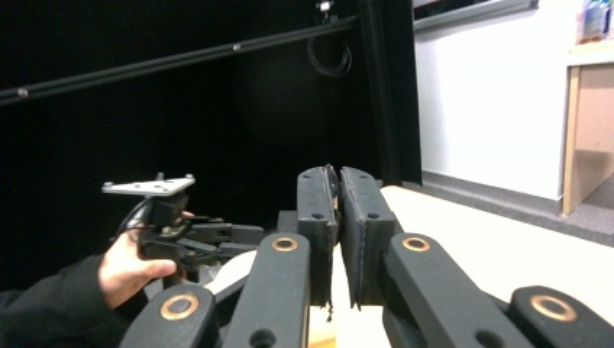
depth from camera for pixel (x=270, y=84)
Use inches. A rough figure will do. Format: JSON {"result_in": 57}
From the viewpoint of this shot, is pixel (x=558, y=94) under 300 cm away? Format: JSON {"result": true}
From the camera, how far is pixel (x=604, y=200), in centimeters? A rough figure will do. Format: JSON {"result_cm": 142}
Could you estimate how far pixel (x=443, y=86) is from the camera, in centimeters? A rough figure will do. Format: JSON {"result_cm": 164}
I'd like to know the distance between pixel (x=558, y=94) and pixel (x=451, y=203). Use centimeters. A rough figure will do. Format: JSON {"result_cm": 102}
